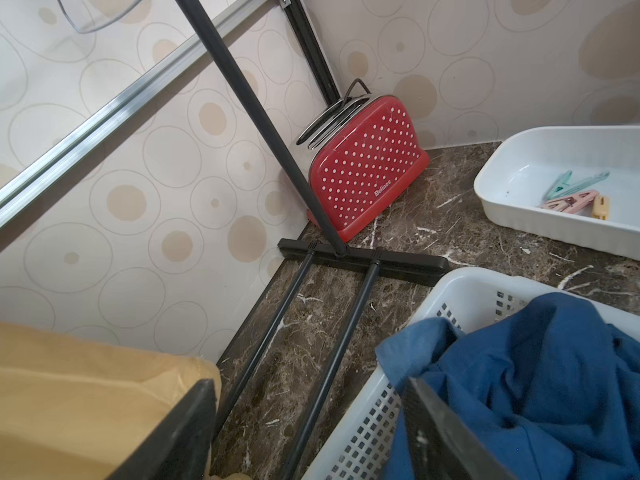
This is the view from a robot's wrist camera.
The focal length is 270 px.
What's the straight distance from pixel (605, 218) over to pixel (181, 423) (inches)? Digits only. 19.5
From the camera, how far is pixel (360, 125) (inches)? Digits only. 19.6
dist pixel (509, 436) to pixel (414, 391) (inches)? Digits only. 5.4
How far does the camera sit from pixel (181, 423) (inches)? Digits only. 2.8
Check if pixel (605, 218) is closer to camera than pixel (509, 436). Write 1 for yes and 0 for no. 0
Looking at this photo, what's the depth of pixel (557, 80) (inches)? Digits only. 19.8
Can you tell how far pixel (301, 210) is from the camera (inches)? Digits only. 29.2
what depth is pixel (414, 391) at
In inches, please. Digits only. 3.4
